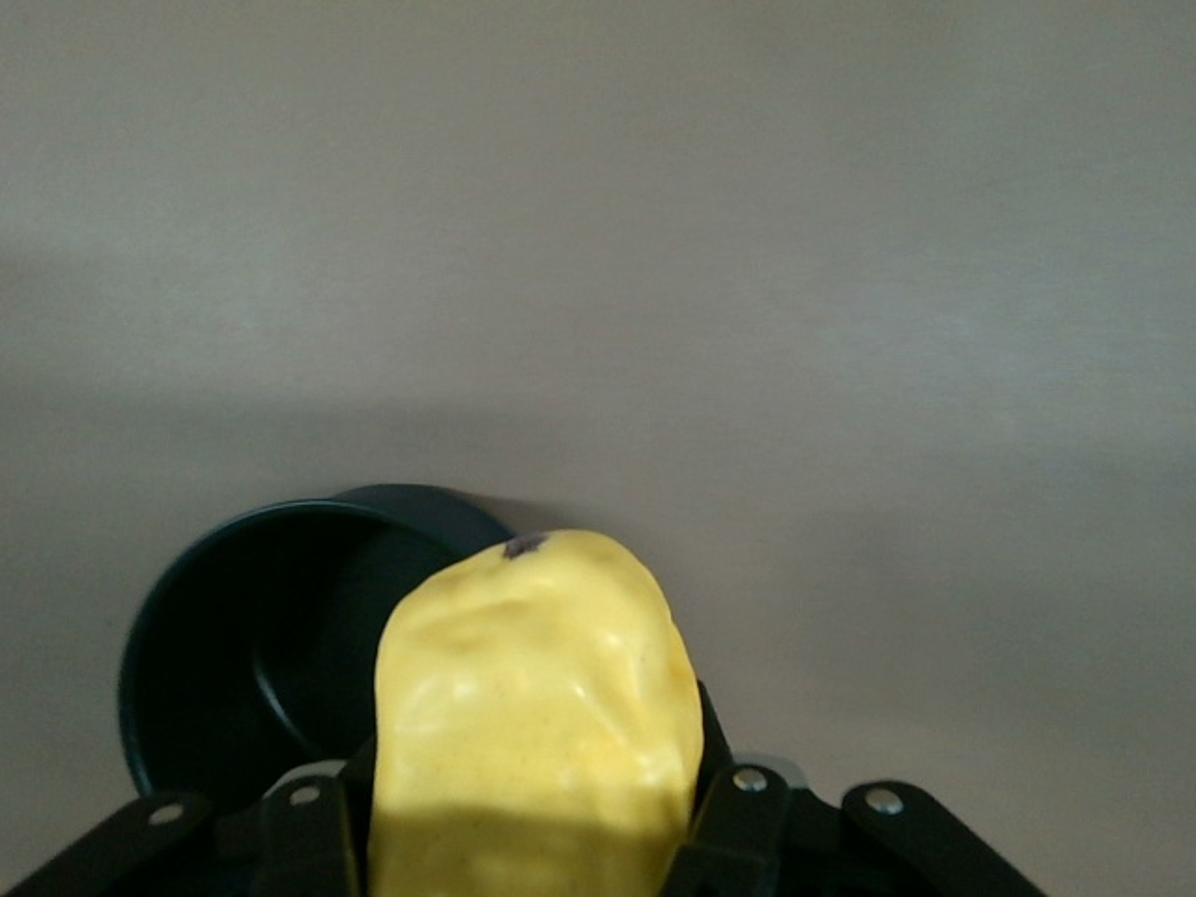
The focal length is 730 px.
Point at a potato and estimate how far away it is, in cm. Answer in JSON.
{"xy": [537, 718], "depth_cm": 11.9}
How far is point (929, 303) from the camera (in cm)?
32.6
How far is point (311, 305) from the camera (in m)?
0.345
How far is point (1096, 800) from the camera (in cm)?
34.1
